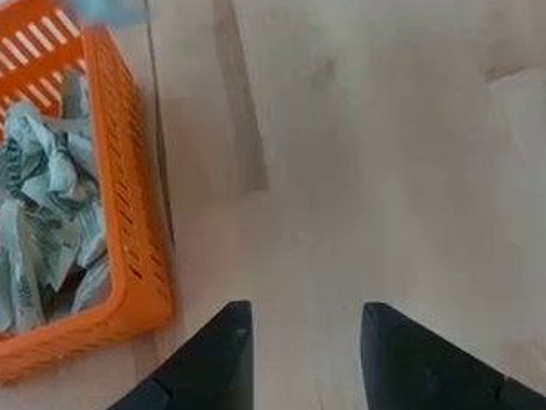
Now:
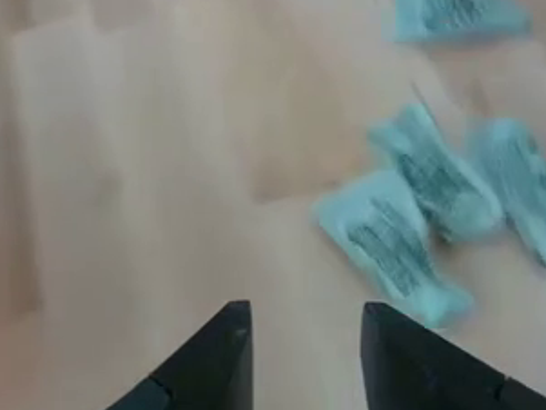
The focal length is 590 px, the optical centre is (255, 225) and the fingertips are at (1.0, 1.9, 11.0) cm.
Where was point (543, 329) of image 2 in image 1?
out of view
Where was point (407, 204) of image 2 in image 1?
out of view
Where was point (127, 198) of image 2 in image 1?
[344, 82]
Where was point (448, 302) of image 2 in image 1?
out of view
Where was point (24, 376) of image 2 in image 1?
[255, 251]
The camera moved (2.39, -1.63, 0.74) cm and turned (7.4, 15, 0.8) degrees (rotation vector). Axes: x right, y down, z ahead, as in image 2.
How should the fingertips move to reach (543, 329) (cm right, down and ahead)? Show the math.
Same point in image 1: out of view, so can't triangulate
Depth: about 18.9 cm
Right of the camera = (x - centre x) * depth / focal length = (543 - 255) * 18.9 / 590 = 9.2 cm
Down from the camera = (y - centre y) * depth / focal length = (329 - 225) * 18.9 / 590 = 3.3 cm
Offset = (right, down, depth) - fingertips = (9.2, 3.3, 18.9) - (1.0, 1.9, 11.0) = (8.2, 1.4, 7.9) cm
Is that point where the fingertips would close? no
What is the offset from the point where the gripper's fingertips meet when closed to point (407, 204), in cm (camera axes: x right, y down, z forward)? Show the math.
Same point in image 1: out of view, so can't triangulate
Depth: about 21.0 cm
Right of the camera = (x - centre x) * depth / focal length = (407 - 255) * 21.0 / 590 = 5.4 cm
Down from the camera = (y - centre y) * depth / focal length = (204 - 225) * 21.0 / 590 = -0.7 cm
Offset = (right, down, depth) - fingertips = (5.4, -0.7, 21.0) - (1.0, 1.9, 11.0) = (4.4, -2.6, 10.0) cm
Is that point where the fingertips would close? no
